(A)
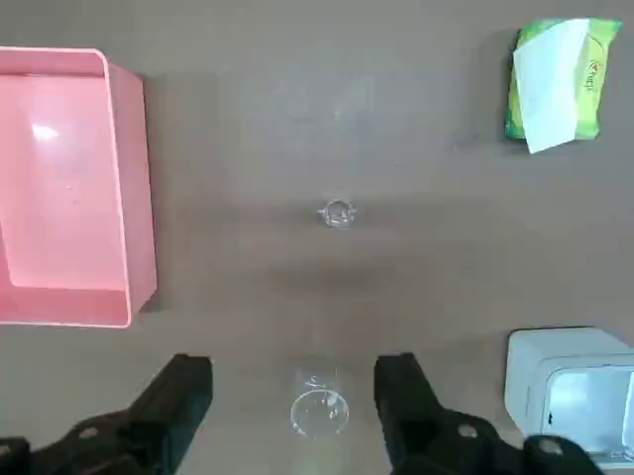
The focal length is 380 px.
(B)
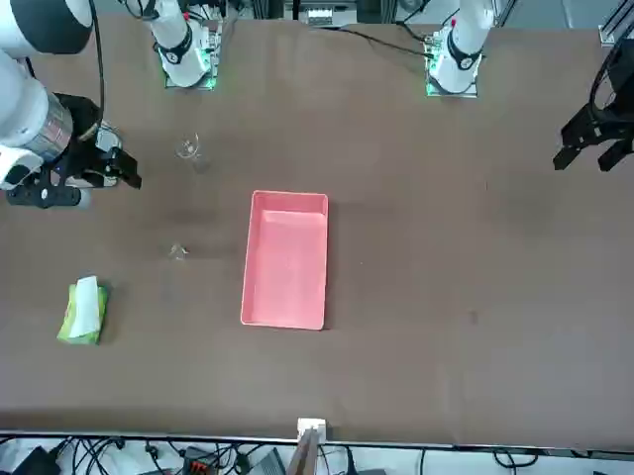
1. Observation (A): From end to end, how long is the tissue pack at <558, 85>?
5.6 inches
